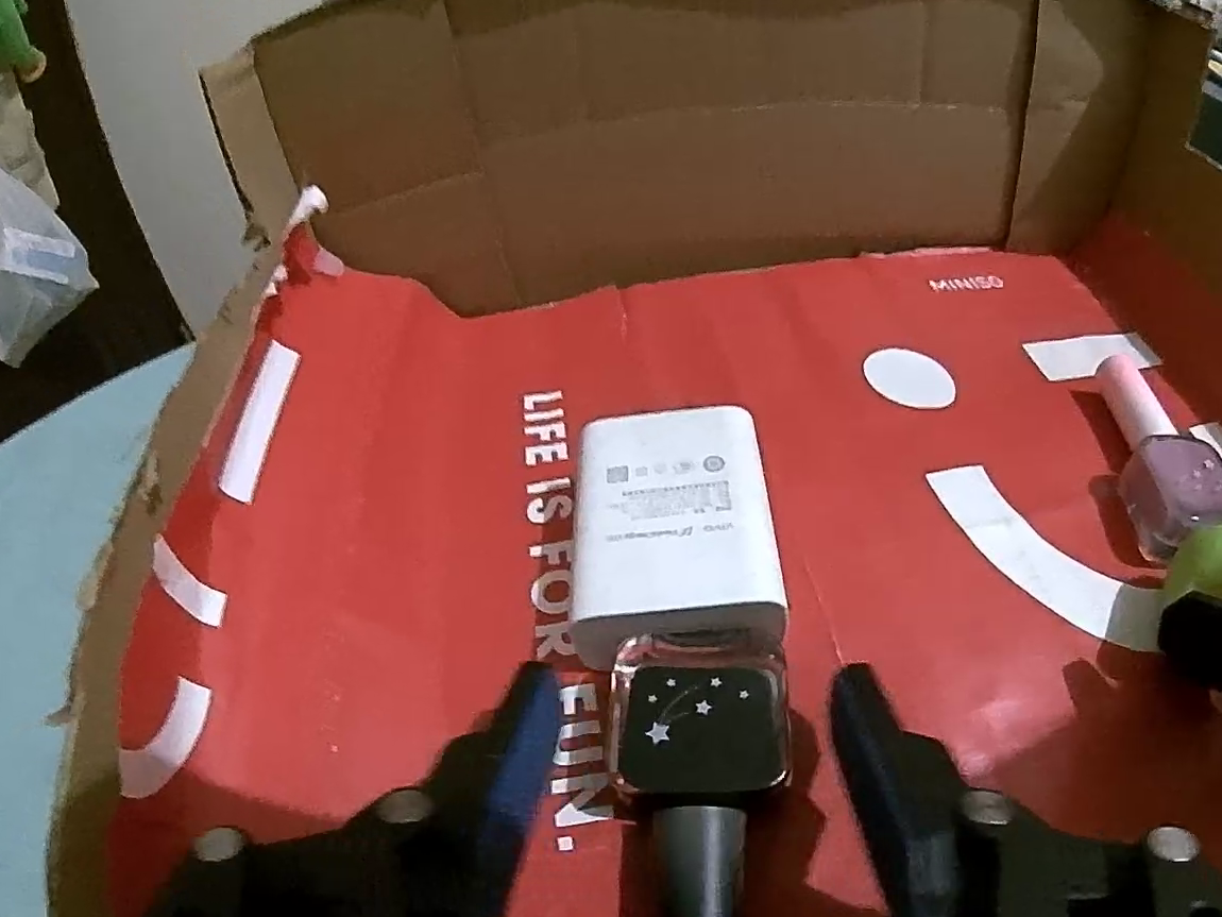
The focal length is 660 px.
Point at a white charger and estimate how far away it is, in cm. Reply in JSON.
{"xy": [676, 546], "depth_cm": 13.5}
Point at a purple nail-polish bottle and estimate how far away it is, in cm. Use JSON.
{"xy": [1177, 484], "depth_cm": 14.7}
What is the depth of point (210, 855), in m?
0.061
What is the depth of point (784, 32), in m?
0.176
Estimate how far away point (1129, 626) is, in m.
0.141
